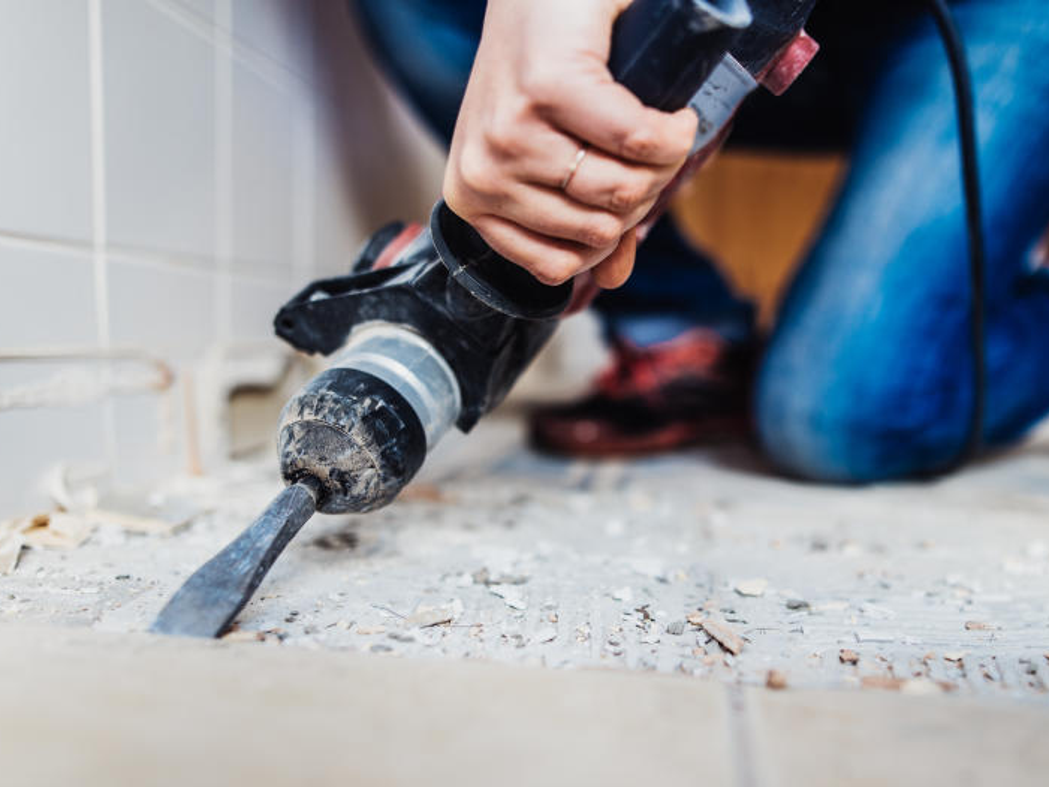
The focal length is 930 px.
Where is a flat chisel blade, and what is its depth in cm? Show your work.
Pixel: (237, 569)
Edges: (172, 635), (314, 487)
Size in pixels = sqrt((314 - 172)**2 + (635 - 487)**2) = 205 px
True size ~ 8.1 cm
Depth = focal length * true size / size in pixels = 930 * 8.1 / 205 = 36.7 cm
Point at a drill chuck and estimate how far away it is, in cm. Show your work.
Pixel: (368, 419)
Edges: (319, 507), (430, 344)
Size in pixels = sqrt((430 - 319)**2 + (507 - 344)**2) = 197 px
True size ~ 8.2 cm
Depth = focal length * true size / size in pixels = 930 * 8.2 / 197 = 38.7 cm
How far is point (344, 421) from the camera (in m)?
0.371
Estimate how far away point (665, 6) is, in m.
0.308
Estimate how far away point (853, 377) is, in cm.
65.0
